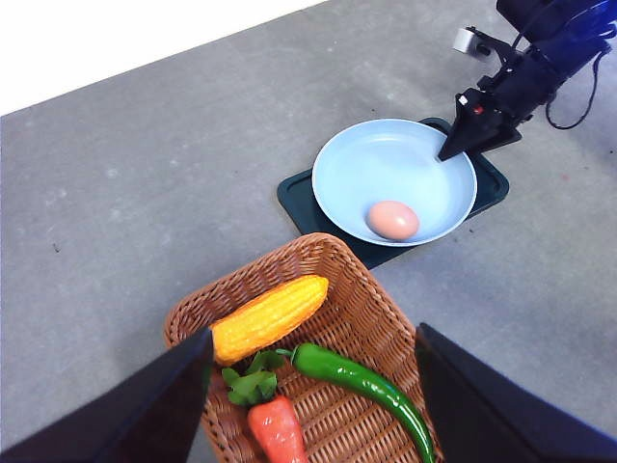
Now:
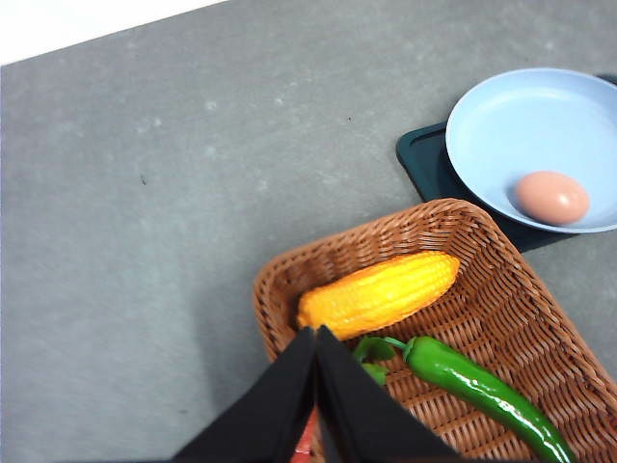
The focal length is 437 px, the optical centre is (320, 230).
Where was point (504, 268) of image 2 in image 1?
[358, 281]
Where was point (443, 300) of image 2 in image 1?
[322, 312]
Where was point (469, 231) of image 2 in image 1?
[332, 256]
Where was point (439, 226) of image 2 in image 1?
[309, 255]
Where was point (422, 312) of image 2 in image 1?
[306, 324]
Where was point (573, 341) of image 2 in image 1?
[405, 328]
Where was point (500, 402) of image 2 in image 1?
[364, 382]
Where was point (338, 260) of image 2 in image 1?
[233, 294]
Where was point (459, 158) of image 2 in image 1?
[324, 197]
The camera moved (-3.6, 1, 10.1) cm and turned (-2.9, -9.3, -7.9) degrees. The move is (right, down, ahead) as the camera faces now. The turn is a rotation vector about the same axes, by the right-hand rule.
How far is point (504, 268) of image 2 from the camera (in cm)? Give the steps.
Match in image 1: (358, 281)
Lens distortion: small
With the camera's turn undone = (358, 281) rotated by (2.9, 9.3, 7.9) degrees = (424, 270)
Parallax in x = 424 - 504 = -80 px
Pixels from centre = 424 - 320 = 104 px
Depth = (focal length · move right - pixels from centre · move ahead) / parallax = (437 · (-3.6) - 104 · 10.1) / (-80) = (-1573.2 - 1050.4) / (-80) = -2623.6 / (-80) = 32.8 cm
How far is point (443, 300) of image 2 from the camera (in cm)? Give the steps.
Match in image 1: (322, 312)
Lens distortion: small
With the camera's turn undone = (322, 312) rotated by (2.9, 9.3, 7.9) degrees = (383, 295)
Parallax in x = 383 - 443 = -60 px
Pixels from centre = 383 - 320 = 63 px
Depth = (focal length · move right - pixels from centre · move ahead) / parallax = (437 · (-3.6) - 63 · 10.1) / (-60) = (-1573.2 - 636.3) / (-60) = -2209.5 / (-60) = 36.8 cm
